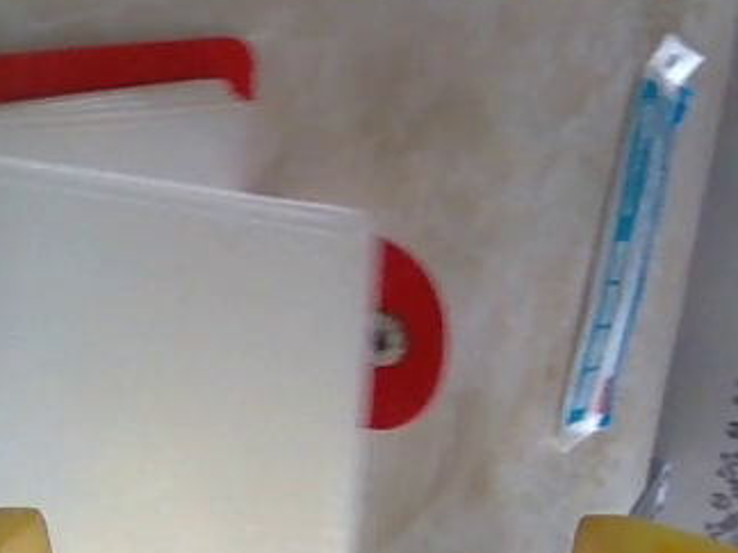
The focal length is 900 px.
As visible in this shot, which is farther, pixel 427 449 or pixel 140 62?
pixel 427 449

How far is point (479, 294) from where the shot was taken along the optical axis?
0.286 meters

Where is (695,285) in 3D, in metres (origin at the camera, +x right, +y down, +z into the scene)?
(0.237, 0.006, 0.671)

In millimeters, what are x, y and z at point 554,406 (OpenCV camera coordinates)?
(79, 55, 393)

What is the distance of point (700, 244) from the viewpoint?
664mm

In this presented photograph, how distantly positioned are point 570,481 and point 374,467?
22.7 cm

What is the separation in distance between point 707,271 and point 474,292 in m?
0.438

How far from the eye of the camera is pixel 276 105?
17.0 cm

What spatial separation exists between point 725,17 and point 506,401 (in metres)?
0.313

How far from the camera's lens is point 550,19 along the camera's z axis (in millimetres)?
283

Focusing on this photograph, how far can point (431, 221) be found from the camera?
243 millimetres

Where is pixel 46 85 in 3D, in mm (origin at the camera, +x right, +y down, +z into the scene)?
(-45, -27, 121)

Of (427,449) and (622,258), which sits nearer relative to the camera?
(427,449)

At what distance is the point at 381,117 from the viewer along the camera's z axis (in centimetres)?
20.5

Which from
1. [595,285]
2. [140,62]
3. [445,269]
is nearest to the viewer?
[140,62]

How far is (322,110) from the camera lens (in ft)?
0.603

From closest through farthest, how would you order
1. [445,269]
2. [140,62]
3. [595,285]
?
[140,62] → [445,269] → [595,285]

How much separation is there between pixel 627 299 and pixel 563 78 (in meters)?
0.169

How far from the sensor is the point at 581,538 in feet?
0.301

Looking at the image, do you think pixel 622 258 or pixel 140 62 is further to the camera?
pixel 622 258

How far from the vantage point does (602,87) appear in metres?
0.347

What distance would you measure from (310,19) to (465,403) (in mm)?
162

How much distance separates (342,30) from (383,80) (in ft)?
0.072
